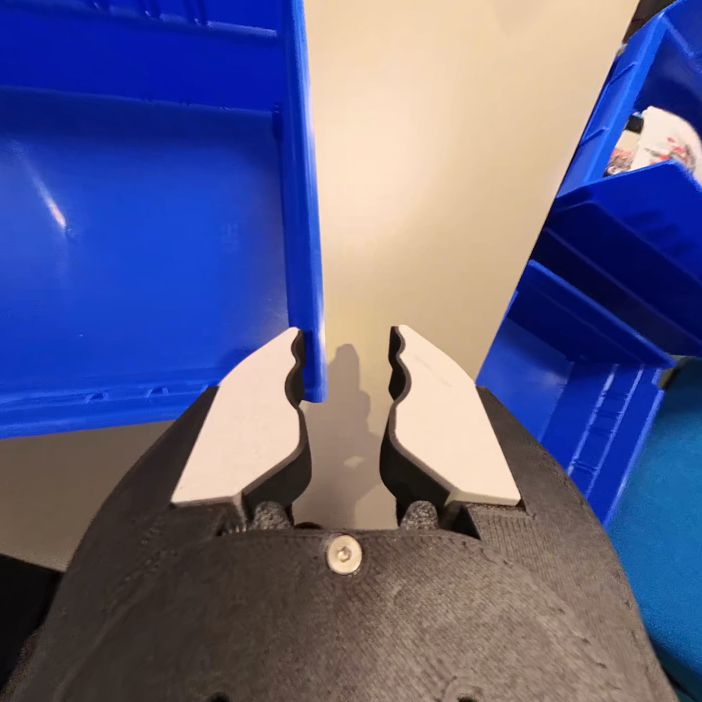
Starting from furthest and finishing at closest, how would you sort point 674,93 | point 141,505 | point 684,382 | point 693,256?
1. point 684,382
2. point 674,93
3. point 693,256
4. point 141,505

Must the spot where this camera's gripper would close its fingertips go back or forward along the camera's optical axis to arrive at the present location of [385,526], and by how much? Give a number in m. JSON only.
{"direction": "forward", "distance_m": 0.091}

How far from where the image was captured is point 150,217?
0.184m

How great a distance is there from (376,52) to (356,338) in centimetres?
22.8

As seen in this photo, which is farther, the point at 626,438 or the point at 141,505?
the point at 626,438

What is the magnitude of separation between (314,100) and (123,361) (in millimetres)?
230

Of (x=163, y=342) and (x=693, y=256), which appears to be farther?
(x=693, y=256)

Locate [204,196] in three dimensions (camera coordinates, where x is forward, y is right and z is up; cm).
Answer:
(19.1, -9.5, 10.0)

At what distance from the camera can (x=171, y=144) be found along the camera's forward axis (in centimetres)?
18.5

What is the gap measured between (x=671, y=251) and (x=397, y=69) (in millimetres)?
276

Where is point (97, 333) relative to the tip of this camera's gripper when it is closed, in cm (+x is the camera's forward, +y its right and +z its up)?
(3.6, -15.4, 0.2)

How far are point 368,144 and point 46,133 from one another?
20.3cm

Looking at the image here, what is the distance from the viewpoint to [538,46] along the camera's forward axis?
263mm

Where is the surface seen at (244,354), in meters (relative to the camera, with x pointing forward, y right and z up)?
(0.201, -0.073, -0.002)

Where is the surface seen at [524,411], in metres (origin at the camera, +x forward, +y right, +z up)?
(0.397, 0.234, -0.082)

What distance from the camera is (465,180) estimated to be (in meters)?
0.248

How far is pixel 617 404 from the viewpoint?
0.345 meters

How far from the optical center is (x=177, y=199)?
0.188 meters

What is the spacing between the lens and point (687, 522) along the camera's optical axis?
313 mm

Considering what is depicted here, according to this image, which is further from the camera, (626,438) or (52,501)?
(626,438)

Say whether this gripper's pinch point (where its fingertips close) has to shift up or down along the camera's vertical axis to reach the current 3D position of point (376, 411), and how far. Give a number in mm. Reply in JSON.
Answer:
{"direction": "down", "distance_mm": 56}

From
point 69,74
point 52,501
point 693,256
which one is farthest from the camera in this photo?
point 693,256

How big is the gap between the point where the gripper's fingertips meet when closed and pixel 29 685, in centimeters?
12.5

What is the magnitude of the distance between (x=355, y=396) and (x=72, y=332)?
0.184 m

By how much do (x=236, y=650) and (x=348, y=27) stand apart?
13.69 inches

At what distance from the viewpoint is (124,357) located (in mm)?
184

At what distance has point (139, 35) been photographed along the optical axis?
148 mm
